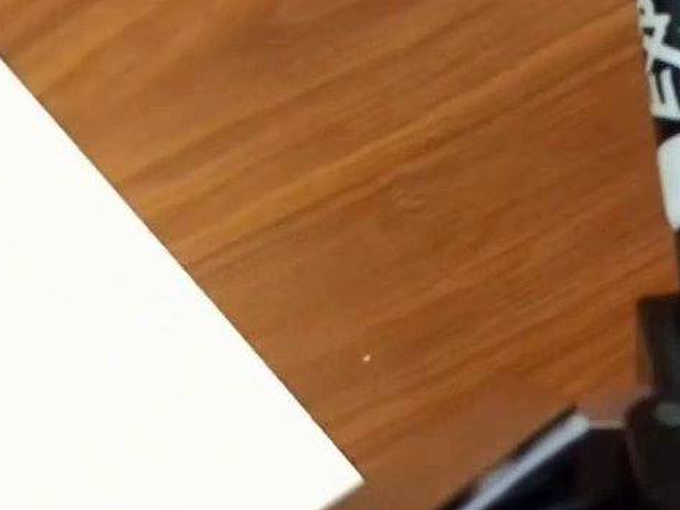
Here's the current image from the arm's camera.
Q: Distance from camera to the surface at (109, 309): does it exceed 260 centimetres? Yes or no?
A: no
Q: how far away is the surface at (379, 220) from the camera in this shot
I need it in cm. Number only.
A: 36.2
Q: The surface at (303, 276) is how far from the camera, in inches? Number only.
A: 14.9
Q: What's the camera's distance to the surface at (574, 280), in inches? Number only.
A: 14.2
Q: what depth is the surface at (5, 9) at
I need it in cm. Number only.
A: 34.5
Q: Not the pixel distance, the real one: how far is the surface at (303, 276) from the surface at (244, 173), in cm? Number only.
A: 4.2
